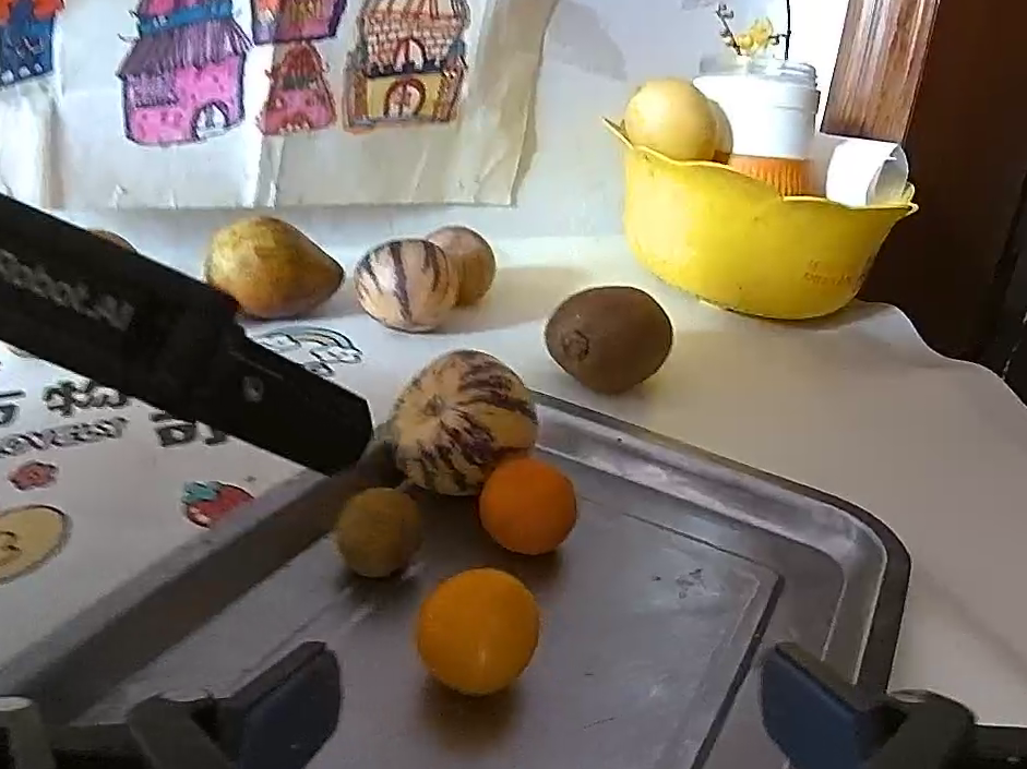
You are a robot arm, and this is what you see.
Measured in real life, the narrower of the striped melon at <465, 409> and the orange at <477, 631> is the orange.
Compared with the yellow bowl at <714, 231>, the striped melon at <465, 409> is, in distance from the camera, closer.
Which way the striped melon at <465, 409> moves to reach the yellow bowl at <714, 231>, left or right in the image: right.
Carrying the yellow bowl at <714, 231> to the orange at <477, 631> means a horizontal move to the left in the frame.
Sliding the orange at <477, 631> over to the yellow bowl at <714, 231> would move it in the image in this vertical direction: up.
